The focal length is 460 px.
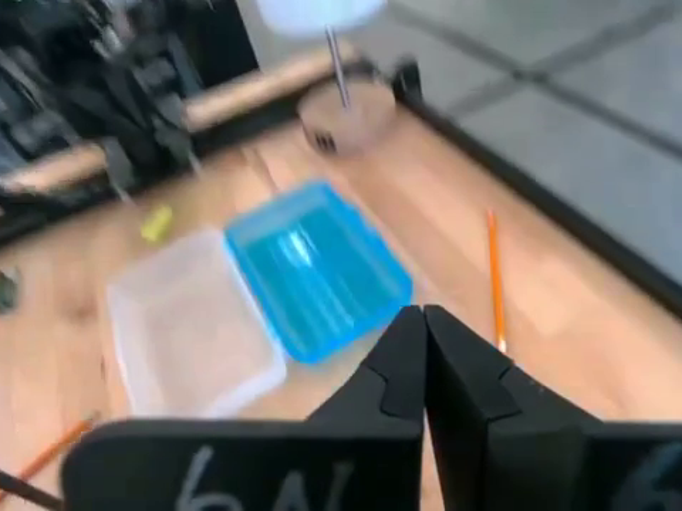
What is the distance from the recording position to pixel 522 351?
1.275 ft

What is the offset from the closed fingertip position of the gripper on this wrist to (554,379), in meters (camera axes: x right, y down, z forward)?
(0.159, 0.085, 0.258)

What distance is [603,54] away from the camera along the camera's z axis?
7.643ft

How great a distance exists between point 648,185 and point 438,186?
1554mm

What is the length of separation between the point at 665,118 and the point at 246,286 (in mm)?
2173

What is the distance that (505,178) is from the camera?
526 mm

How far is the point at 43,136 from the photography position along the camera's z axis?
1.542 feet

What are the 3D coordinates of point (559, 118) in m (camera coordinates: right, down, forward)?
(1.024, -0.644, 2.056)

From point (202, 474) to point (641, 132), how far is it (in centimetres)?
232.7

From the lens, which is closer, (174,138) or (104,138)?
(104,138)

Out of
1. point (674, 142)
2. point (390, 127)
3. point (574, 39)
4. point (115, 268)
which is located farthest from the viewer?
point (574, 39)

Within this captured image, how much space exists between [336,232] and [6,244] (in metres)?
0.481

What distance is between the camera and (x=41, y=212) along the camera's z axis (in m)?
0.665

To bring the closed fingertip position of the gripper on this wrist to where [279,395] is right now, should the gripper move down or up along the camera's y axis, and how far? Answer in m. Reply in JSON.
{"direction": "down", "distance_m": 0.107}

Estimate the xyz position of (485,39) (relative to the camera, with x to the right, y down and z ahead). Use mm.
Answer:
(894, -1340, 2740)

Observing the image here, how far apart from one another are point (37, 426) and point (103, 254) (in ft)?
0.750

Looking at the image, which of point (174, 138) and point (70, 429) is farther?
point (174, 138)

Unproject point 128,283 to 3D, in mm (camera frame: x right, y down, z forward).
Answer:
(-232, 30, 518)

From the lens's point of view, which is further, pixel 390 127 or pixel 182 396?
pixel 390 127

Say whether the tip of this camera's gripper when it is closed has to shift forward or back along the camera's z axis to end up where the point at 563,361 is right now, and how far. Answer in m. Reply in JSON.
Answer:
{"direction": "forward", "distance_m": 0.266}

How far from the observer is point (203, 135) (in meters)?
0.733

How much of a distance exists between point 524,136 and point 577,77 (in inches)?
22.41

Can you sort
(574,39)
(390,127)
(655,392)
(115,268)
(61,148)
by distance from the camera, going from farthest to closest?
1. (574,39)
2. (390,127)
3. (115,268)
4. (61,148)
5. (655,392)

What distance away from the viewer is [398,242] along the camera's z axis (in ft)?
1.672

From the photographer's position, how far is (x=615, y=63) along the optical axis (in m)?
2.254

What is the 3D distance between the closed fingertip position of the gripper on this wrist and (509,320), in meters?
0.336

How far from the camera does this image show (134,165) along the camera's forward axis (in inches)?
26.50
